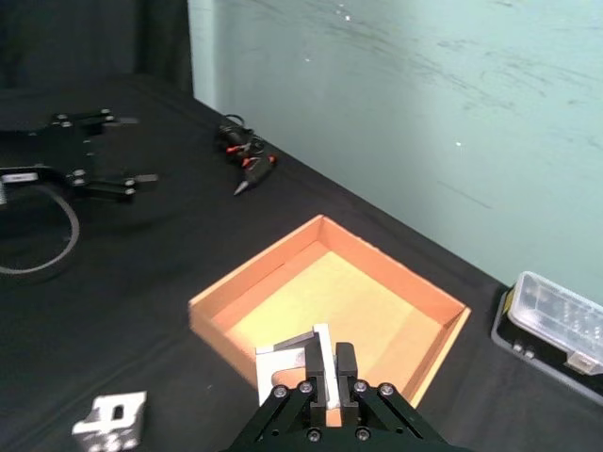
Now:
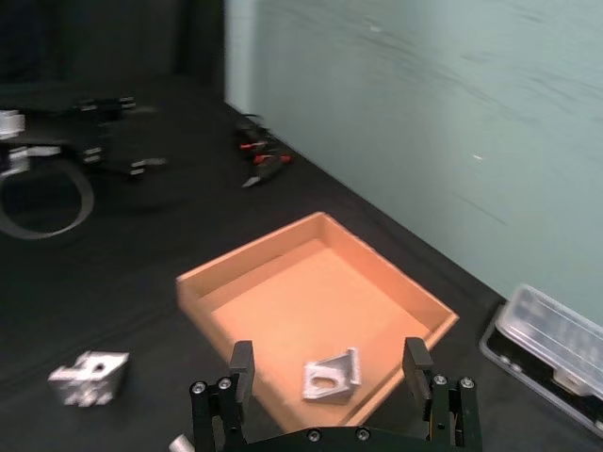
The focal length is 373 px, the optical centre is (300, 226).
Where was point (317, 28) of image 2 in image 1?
[286, 19]
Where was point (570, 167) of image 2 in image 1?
[549, 149]
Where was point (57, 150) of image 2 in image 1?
[38, 174]
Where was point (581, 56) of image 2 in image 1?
[556, 41]
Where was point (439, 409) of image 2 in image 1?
on the gripper
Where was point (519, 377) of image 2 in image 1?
[533, 363]
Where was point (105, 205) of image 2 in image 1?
[91, 227]
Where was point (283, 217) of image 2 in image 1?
[279, 223]
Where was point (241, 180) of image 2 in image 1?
[232, 186]
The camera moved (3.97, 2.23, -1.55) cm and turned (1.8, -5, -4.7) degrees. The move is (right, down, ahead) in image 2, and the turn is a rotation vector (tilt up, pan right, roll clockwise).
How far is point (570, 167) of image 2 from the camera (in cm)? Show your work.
Same point in image 1: (549, 149)
Lens distortion: small
Without the rotation = (549, 149) rotated by (-1.8, 5, 4.7) degrees = (603, 180)
Parallax in x = 603 - 570 = 33 px
Pixels from centre = 603 - 300 = 303 px
Depth = (focal length * move right - pixels from centre * move ahead) / parallax = (373 * 3.97 - 303 * (-1.55)) / 33 = (1480.81 - (-469.65)) / 33 = 1950.46 / 33 = 59.1 cm
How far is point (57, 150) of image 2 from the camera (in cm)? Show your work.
Same point in image 1: (38, 174)
Lens distortion: small
Without the rotation = (38, 174) rotated by (-1.8, 5, 4.7) degrees = (89, 170)
Parallax in x = 89 - 57 = 32 px
Pixels from centre = 89 - 300 = -211 px
Depth = (focal length * move right - pixels from centre * move ahead) / parallax = (373 * 3.97 - (-211) * (-1.55)) / 32 = (1480.81 - 327.05) / 32 = 1153.76 / 32 = 36.1 cm
